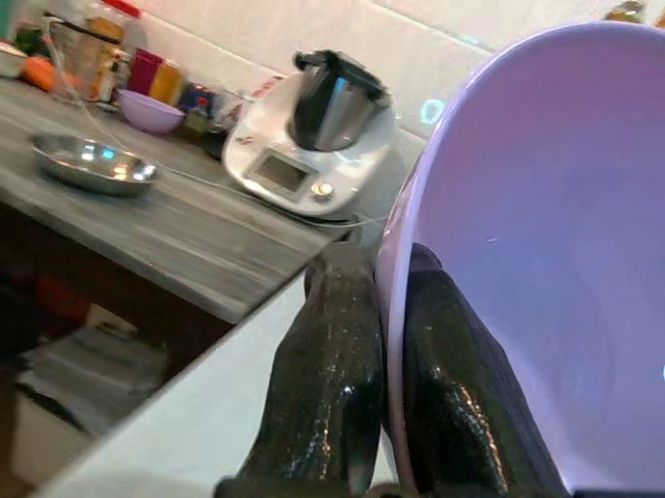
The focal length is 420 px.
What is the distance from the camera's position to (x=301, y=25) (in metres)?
1.045

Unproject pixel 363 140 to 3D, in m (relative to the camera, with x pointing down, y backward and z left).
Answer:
(-0.210, -0.864, -0.063)

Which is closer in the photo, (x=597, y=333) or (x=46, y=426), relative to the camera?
(x=597, y=333)

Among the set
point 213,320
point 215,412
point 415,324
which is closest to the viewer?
point 415,324

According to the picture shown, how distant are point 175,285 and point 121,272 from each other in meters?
0.065

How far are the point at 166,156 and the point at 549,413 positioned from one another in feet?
2.778

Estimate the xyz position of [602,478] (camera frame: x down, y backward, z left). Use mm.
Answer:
(72, -127, -82)

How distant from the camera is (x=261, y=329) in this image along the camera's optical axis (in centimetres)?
39.6

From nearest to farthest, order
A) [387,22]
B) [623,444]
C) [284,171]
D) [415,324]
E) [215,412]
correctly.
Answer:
[415,324], [623,444], [215,412], [284,171], [387,22]

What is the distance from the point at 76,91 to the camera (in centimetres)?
87.5

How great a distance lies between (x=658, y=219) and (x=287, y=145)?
76.5cm

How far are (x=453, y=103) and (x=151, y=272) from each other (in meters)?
0.399

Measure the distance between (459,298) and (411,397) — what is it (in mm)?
17

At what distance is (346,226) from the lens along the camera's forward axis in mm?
914

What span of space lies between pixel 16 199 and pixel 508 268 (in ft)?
1.605

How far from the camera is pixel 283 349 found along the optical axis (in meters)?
0.065

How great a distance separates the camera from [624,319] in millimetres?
137

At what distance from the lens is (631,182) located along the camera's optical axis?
128mm

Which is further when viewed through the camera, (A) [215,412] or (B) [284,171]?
(B) [284,171]

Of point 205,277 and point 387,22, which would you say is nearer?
point 205,277

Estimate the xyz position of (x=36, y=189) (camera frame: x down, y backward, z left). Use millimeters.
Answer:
(-58, -457, 323)

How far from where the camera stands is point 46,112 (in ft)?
2.478

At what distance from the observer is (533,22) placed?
3.025ft
